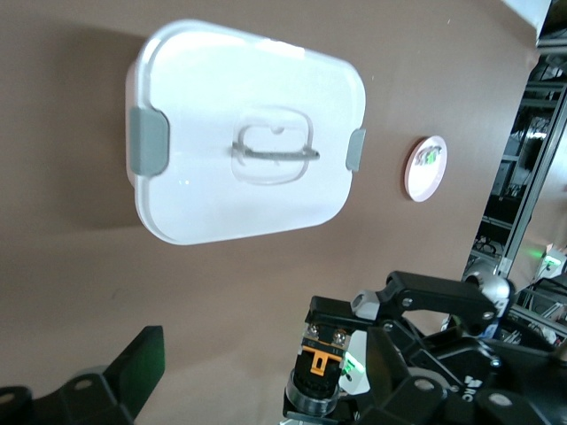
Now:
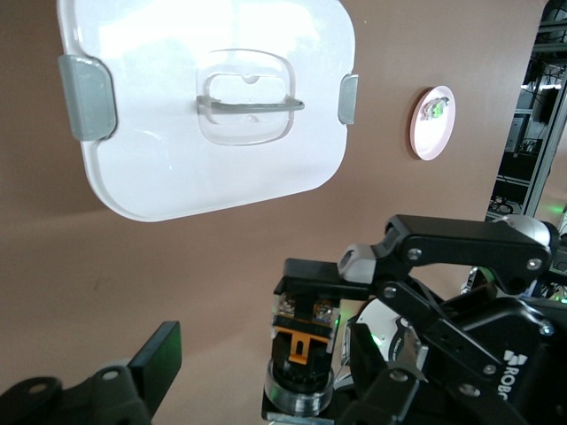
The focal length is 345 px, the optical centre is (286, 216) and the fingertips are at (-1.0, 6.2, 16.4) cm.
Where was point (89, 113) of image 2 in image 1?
[148, 154]
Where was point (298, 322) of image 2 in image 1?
[320, 344]
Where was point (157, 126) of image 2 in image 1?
[198, 166]
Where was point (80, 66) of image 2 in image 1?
[146, 117]
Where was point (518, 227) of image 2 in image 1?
[484, 284]
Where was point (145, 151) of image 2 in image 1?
[186, 186]
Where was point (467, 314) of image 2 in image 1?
[441, 347]
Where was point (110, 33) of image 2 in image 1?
[173, 91]
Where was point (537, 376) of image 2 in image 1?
[487, 396]
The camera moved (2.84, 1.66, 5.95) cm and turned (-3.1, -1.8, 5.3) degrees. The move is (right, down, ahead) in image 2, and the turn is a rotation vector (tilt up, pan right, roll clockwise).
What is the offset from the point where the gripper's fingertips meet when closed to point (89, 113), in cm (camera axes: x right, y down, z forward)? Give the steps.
Match in image 1: (148, 154)
Lens distortion: small
With the camera's turn undone = (148, 154) rotated by (3.1, 1.8, -5.3) degrees = (153, 148)
Shift in x = 153 − 89 = 64 px
Pixels from centre = 153 − 286 = -133 px
Depth = (focal length × move right − pixels from centre × move ahead) ÷ shift = (345 × 2.84 − (-133) × 5.95) ÷ 64 = (979.8 − (-791.35)) ÷ 64 = 1771.15 ÷ 64 = 27.7 cm
Right of the camera ≈ -16.0 cm
Down from the camera ≈ -8.3 cm
From the fingertips = (right, down, depth) − fingertips = (-16.0, -8.3, 27.7) − (-1.0, 6.2, 16.4) = (-15.0, -14.5, 11.3) cm
If I closed now, would that point be between the fingertips? no
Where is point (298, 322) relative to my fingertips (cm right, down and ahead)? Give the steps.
Match in image 1: (320, 344)
Lens distortion: small
With the camera's turn undone = (320, 344) rotated by (3.1, 1.8, -5.3) degrees = (341, 320)
Shift in x = 341 − 298 = 43 px
Pixels from centre = 341 − 286 = 55 px
Depth = (focal length × move right − pixels from centre × move ahead) ÷ shift = (345 × 2.84 − 55 × 5.95) ÷ 43 = (979.8 − 327.25) ÷ 43 = 652.55 ÷ 43 = 15.2 cm
Right of the camera = (x − centre x) × depth ÷ focal length = (298 − 286) × 15.2 ÷ 345 = 0.5 cm
Down from the camera = (y − centre y) × depth ÷ focal length = (322 − 216) × 15.2 ÷ 345 = 4.7 cm
From the fingertips = (right, down, depth) − fingertips = (0.5, 4.7, 15.2) − (-1.0, 6.2, 16.4) = (1.5, -1.5, -1.2) cm
If I closed now, would that point be between the fingertips? maybe
